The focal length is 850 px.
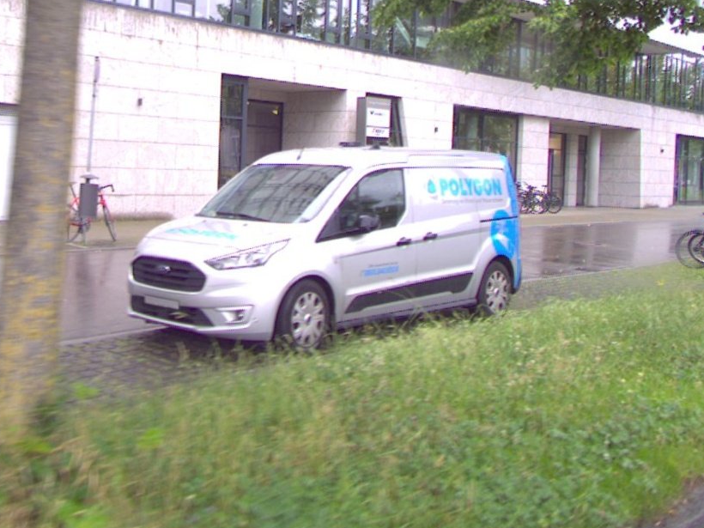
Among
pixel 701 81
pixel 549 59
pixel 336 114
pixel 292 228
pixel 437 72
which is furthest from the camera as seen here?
pixel 701 81

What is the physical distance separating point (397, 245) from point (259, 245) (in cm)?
164

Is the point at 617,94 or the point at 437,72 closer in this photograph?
the point at 437,72

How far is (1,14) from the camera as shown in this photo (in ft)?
53.1

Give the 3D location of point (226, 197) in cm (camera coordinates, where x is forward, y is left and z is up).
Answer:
(843, 124, 63)

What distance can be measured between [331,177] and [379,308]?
184 cm

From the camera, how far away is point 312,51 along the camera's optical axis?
2408cm

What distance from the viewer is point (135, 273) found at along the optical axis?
7.40 metres

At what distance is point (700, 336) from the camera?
7200 mm

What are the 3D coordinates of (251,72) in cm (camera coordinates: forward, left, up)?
(2226, 259, 484)

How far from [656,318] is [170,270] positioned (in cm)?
376

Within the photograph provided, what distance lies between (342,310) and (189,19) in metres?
14.5

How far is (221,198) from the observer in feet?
27.6

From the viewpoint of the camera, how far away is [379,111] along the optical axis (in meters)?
25.6

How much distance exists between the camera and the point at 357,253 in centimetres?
772

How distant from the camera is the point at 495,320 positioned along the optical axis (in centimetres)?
779

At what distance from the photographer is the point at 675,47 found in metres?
42.8

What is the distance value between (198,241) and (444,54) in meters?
6.53

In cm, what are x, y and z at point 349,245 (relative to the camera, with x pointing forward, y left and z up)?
(760, 4, 16)

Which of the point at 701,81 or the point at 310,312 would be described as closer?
the point at 310,312

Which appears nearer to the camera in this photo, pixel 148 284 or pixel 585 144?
pixel 148 284

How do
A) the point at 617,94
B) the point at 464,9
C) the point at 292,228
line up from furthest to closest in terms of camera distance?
the point at 617,94 > the point at 464,9 > the point at 292,228

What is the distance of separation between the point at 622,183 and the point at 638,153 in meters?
1.53
